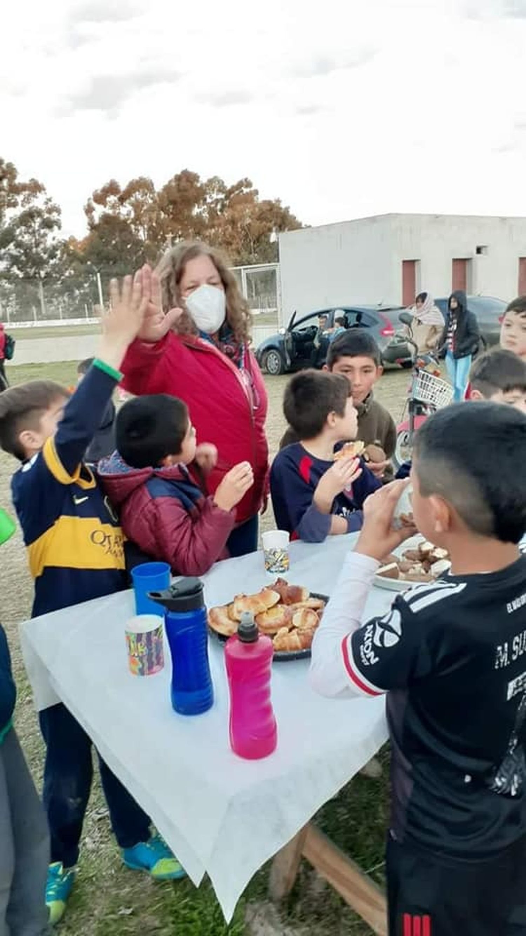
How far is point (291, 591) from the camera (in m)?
1.823
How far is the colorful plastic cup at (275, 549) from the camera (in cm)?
216.6
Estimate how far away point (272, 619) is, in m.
1.696
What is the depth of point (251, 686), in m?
1.285
